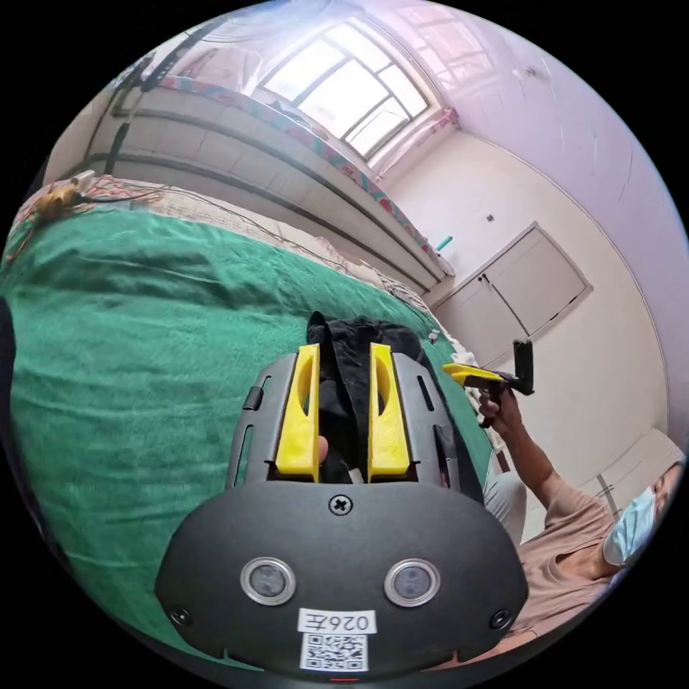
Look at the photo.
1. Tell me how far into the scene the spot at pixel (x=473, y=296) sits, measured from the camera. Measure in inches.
Close to 87.7 inches.
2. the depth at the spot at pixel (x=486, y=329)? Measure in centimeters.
Somewhere near 213.9 centimeters.
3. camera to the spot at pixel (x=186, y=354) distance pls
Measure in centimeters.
Roughly 18.1 centimeters from the viewpoint.
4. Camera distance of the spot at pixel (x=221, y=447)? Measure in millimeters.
The camera is 158 millimeters from the spot at pixel (x=221, y=447).
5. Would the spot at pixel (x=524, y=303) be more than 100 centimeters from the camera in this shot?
Yes.
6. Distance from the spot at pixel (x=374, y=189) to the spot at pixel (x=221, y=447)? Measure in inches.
Roughly 59.9 inches.
